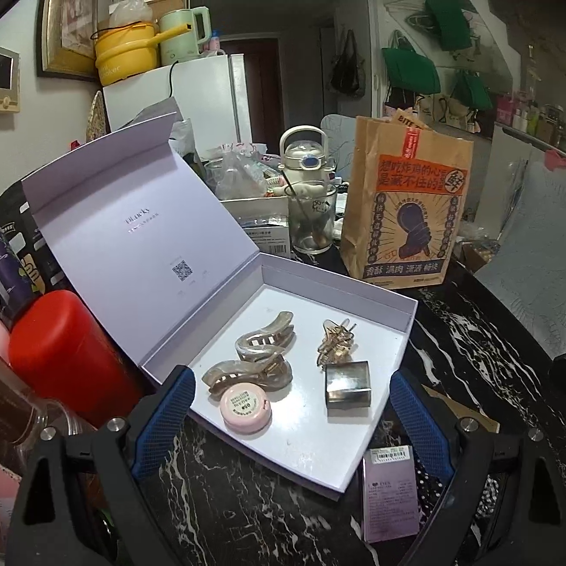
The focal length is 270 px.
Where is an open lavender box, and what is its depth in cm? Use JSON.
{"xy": [395, 324], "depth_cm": 31.8}
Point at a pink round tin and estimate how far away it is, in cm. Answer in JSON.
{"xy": [245, 407], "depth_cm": 23.8}
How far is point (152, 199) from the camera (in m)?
0.29
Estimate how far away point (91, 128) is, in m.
0.35
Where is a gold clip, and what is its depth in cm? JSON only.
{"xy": [335, 344], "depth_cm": 28.2}
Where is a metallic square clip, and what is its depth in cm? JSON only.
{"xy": [348, 383], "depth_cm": 23.9}
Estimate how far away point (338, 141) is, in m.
0.77
